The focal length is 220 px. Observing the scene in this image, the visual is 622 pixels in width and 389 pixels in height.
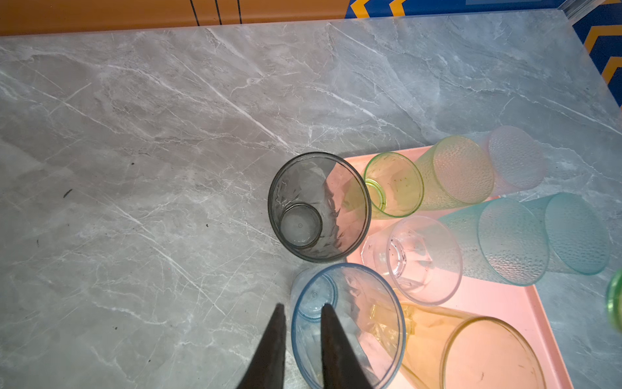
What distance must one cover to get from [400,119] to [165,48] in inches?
15.38

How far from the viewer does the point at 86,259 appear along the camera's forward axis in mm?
254

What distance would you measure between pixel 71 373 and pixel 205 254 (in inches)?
6.59

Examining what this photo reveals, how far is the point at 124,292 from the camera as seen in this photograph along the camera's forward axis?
25.3 cm

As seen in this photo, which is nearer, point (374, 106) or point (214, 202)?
point (214, 202)

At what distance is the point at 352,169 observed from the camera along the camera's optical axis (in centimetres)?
18.4

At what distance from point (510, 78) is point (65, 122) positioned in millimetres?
752

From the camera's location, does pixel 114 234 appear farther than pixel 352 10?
No

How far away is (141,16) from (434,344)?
548 mm

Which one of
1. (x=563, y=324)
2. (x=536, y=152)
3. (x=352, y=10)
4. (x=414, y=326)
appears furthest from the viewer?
(x=352, y=10)

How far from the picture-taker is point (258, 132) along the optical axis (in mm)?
328

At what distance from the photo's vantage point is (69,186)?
268mm

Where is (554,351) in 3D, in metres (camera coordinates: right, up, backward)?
(0.337, -0.203, -0.318)

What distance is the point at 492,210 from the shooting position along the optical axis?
22.4cm

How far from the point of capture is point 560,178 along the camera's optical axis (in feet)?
1.337

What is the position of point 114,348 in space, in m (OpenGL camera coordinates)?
(-0.217, -0.160, -0.240)

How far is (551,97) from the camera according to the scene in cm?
45.3
